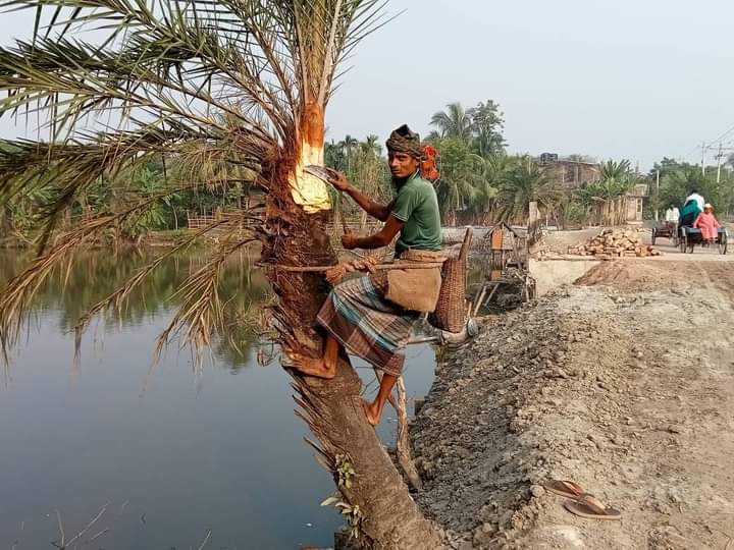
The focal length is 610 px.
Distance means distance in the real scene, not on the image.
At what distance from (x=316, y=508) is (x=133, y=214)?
18.9 feet

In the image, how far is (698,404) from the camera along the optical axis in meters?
6.43

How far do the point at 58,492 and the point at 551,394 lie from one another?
675 centimetres

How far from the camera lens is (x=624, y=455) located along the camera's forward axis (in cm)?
541

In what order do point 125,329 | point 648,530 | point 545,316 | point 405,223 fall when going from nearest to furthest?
point 405,223 < point 648,530 < point 545,316 < point 125,329

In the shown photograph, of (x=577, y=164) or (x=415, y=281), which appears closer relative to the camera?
(x=415, y=281)

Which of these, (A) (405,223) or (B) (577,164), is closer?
(A) (405,223)

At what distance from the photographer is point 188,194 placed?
12.9 feet

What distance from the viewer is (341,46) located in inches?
138

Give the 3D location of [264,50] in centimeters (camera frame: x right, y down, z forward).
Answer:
(-57, -126, 338)

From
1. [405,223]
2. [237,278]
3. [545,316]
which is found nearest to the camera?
[405,223]

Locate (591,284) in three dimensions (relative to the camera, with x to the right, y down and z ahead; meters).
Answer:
(5.04, 0.22, 13.59)

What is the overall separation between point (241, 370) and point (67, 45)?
11.1m

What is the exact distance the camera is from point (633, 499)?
4484 millimetres

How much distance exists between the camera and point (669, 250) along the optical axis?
16.7 m

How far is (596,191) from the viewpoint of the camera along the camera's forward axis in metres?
35.0

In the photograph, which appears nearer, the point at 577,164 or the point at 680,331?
the point at 680,331

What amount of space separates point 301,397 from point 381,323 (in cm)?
65

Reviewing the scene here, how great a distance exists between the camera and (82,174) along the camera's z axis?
10.5 feet

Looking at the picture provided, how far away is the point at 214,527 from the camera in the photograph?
25.3 feet

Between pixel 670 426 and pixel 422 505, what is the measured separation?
8.34ft

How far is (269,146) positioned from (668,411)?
207 inches

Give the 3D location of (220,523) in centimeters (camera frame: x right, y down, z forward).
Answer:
(-189, 320, 781)
